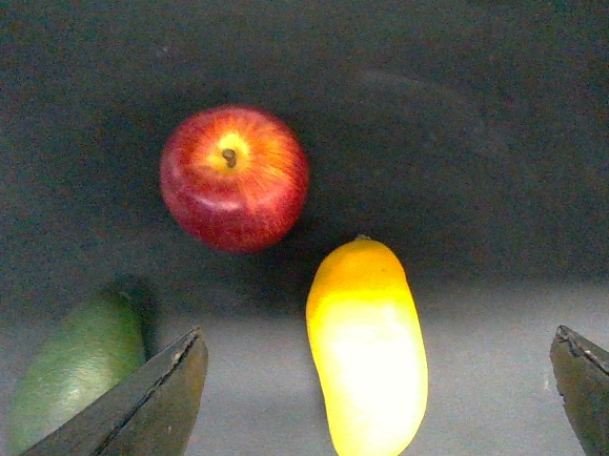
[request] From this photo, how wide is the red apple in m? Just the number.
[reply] 0.079
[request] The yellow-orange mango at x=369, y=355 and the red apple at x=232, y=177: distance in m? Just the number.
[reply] 0.113
